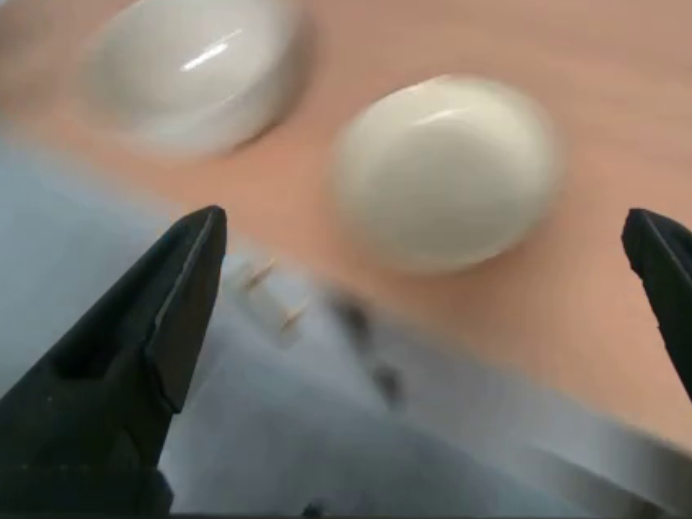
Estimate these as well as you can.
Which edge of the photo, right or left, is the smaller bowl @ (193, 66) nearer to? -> Left.
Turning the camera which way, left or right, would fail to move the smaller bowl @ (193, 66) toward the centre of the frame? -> Right.
